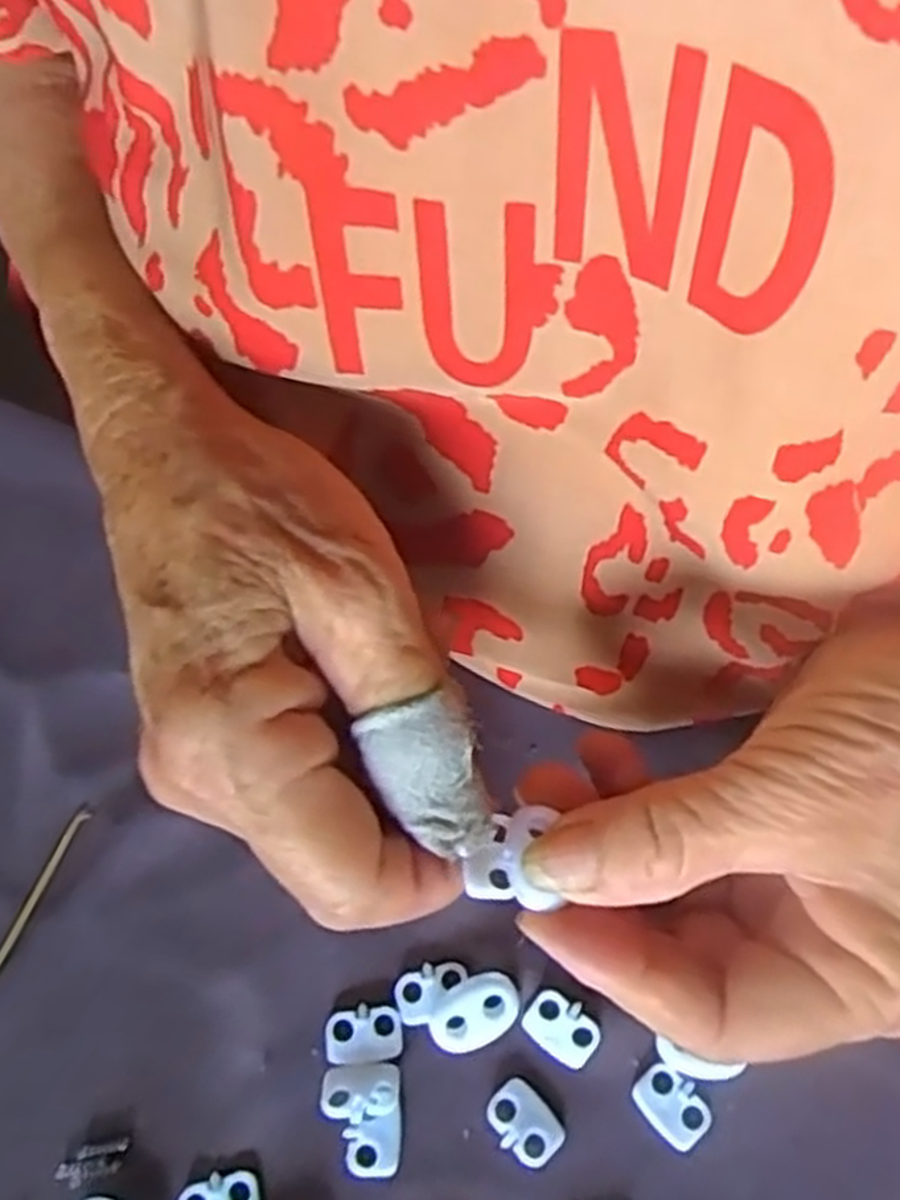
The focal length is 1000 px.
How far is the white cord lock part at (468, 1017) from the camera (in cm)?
24.7
